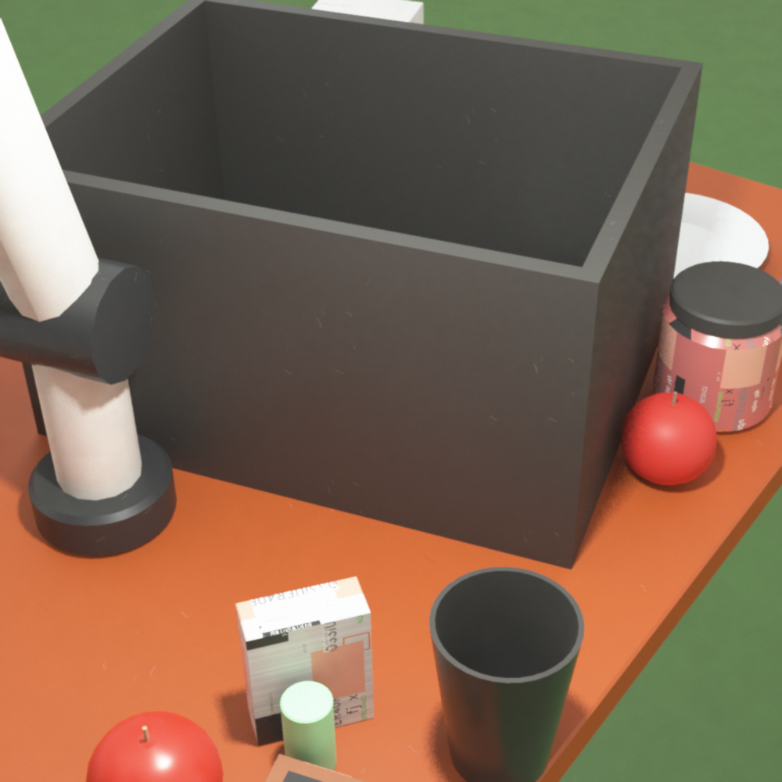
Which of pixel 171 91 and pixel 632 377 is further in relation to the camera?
pixel 171 91

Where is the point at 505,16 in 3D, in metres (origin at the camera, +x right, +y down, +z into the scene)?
(0.314, -1.025, 3.712)

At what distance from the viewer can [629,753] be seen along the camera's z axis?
1781mm

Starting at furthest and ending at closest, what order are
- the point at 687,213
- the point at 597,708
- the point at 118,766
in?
the point at 687,213 > the point at 597,708 > the point at 118,766

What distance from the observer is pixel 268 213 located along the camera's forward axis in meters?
0.801

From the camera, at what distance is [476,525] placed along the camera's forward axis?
34.64 inches

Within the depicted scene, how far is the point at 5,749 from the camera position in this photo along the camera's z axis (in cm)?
76.7

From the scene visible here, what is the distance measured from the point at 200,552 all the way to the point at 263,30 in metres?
0.422

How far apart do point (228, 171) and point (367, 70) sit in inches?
6.72

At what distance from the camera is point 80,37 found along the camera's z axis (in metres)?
3.639

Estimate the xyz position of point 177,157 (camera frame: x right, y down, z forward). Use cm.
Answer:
(-16.9, -18.5, 107.3)

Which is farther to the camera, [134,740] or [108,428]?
[108,428]

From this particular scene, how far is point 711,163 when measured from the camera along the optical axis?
3.040 metres

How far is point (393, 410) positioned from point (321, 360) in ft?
0.178

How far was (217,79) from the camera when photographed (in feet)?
3.608

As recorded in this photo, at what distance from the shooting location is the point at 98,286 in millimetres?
783

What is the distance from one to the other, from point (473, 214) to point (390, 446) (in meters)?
0.290
